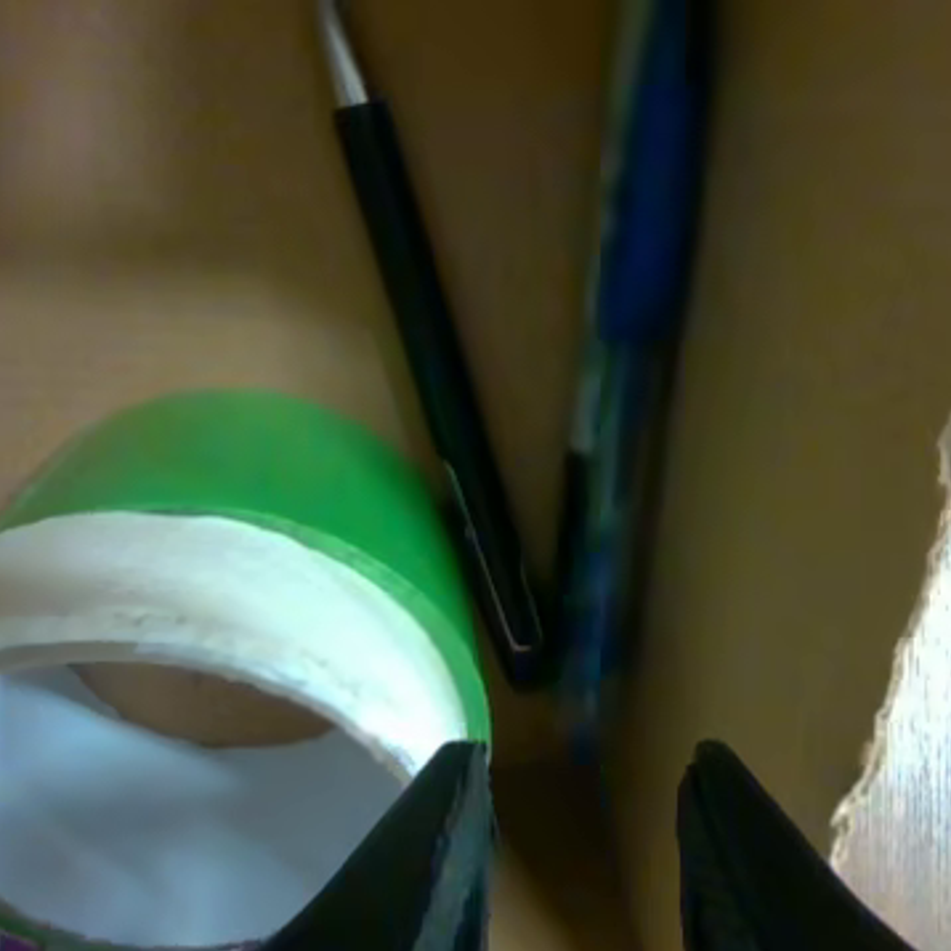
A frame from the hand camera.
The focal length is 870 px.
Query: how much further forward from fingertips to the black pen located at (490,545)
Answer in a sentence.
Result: Measured along the approach axis, the fingertips are short of the black pen located at (490,545) by 8.2 centimetres.
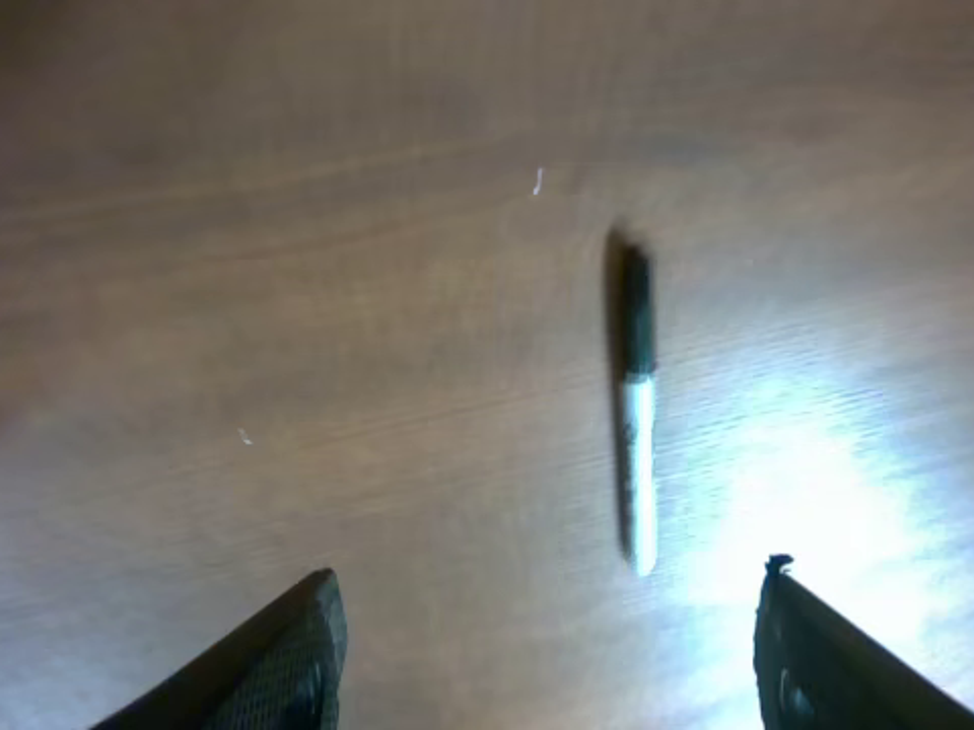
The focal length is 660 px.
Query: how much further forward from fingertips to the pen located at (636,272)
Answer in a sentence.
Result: Measured along the approach axis, the fingertips are short of the pen located at (636,272) by 16.7 centimetres.
